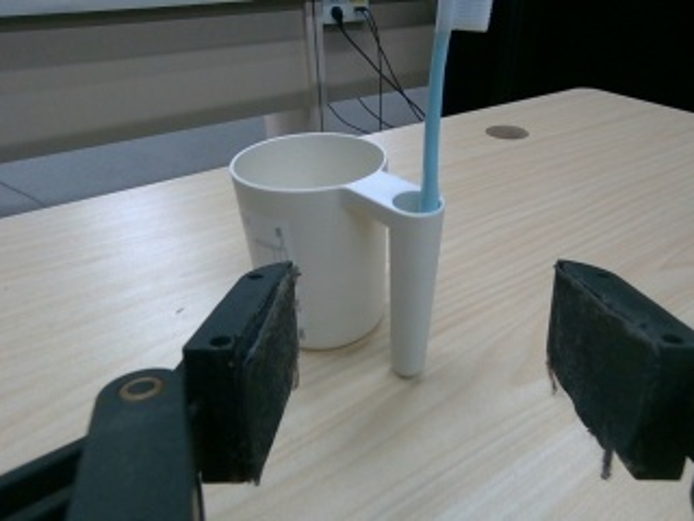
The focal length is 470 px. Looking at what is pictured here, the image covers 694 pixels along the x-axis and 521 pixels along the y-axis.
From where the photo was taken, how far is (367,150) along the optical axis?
248 millimetres

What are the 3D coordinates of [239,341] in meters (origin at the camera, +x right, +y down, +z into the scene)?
(-0.016, 0.012, 0.073)

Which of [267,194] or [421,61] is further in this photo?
[421,61]

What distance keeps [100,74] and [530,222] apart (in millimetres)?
1421

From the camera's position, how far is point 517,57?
137.1 centimetres

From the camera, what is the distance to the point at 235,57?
1.52m

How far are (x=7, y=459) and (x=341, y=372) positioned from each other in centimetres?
15.0

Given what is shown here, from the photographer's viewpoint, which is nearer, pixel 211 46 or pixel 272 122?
pixel 211 46

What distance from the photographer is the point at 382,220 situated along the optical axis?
194 mm

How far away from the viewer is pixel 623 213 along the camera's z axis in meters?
0.36

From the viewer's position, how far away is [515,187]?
16.23 inches

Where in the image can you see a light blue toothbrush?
(432, 105)

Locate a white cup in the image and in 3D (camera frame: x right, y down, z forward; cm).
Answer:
[311, 242], at (-1.6, -0.8, 21.6)

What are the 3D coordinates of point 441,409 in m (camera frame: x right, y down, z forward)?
(0.045, 0.071, 0.222)

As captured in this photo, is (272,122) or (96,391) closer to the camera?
(96,391)

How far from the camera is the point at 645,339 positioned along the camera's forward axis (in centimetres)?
6.6

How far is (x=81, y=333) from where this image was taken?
0.931 ft

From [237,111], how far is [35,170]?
901 mm

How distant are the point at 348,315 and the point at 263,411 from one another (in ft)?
0.55
